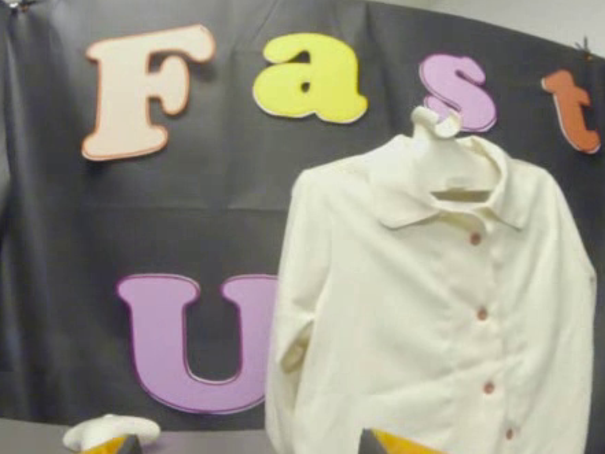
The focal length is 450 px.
<question>What distance is the spot at pixel (172, 295) from the camera at?
1: 74.4 cm
2: 38.3 cm
3: 19.8 cm
4: 10.2 cm</question>
<answer>1</answer>
<question>Find the distance between the cream button-front shirt at (445, 339) and the camera.
1: 93.2 cm
2: 45.9 cm</question>
<answer>2</answer>
<question>Tell me how far into the scene the spot at pixel (371, 239) sits, measured from the camera.
1: 32.7 cm
2: 47.8 cm
3: 102.3 cm
4: 69.9 cm</question>
<answer>2</answer>
